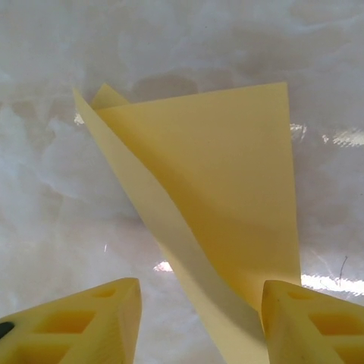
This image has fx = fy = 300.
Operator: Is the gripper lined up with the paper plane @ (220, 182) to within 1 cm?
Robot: No.
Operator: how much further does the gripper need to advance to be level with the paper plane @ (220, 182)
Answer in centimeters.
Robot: The paper plane @ (220, 182) is 3.2 cm ahead.
